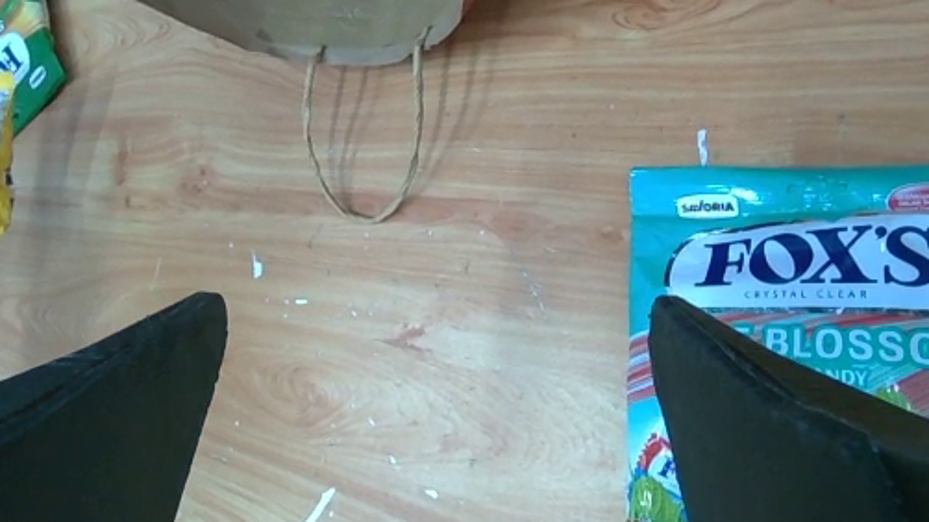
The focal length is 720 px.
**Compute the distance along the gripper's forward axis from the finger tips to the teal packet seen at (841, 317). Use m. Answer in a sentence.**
Only counting the approach direction, the teal packet seen at (841, 317) is forward of the fingertip plane by 0.042 m.

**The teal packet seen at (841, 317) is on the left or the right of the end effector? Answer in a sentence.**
The teal packet seen at (841, 317) lies to the gripper's right.

